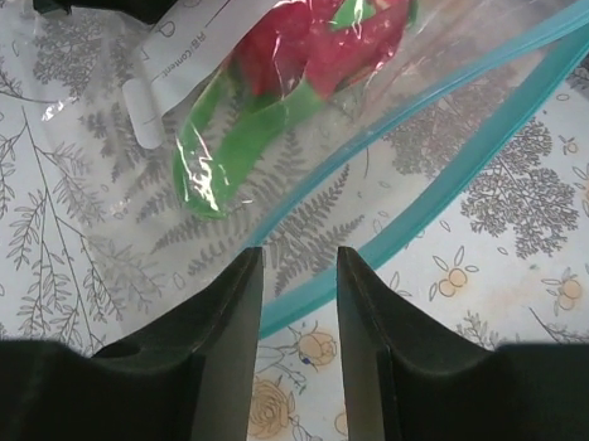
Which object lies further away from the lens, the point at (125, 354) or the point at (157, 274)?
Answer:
the point at (157, 274)
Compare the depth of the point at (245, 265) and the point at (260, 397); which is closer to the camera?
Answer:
the point at (245, 265)
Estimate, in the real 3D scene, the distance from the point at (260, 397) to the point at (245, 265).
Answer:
143 millimeters
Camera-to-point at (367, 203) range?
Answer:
261 millimeters
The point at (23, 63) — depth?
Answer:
267 millimeters
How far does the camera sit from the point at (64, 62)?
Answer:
268 millimeters
